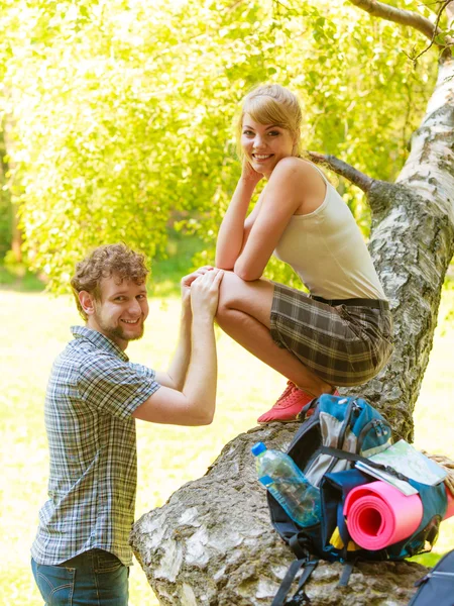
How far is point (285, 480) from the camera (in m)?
3.75
